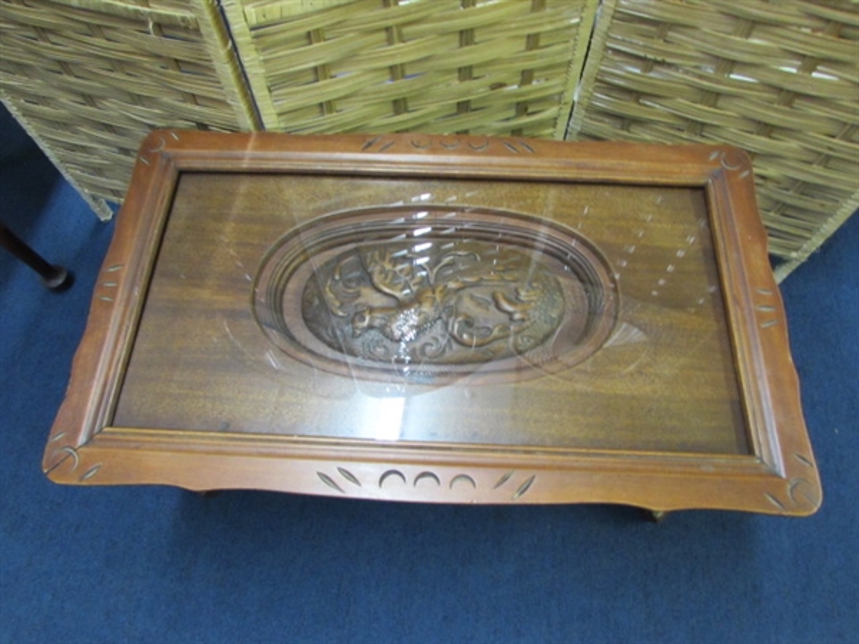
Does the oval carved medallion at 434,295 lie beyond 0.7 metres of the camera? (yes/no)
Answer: yes
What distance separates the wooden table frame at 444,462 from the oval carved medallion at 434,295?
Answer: approximately 0.257 metres
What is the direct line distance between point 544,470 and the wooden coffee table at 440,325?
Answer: approximately 0.248 metres
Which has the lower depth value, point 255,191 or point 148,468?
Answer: point 148,468
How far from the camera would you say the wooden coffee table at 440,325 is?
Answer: approximately 1.125 metres
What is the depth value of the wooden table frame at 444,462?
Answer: approximately 0.983 metres
